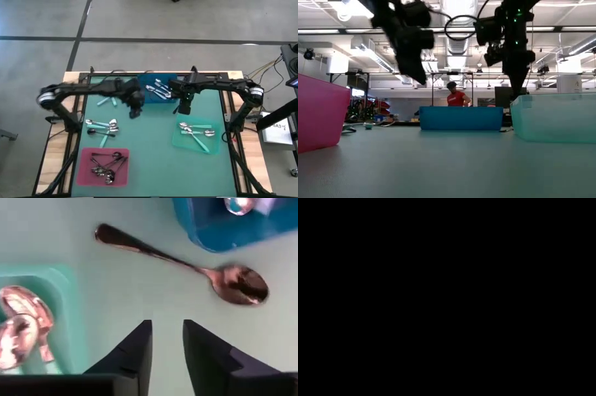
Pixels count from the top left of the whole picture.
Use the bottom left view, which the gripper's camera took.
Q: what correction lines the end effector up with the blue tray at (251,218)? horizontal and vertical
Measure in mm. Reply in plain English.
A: The horizontal and vertical correction to target the blue tray at (251,218) is 81 mm to the right and 54 mm up.
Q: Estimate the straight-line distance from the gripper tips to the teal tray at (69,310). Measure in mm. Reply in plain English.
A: The teal tray at (69,310) is located 136 mm from the end effector's fingertips.
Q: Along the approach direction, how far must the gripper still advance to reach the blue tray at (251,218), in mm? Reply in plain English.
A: To be level with the blue tray at (251,218), the gripper must still advance 113 mm.
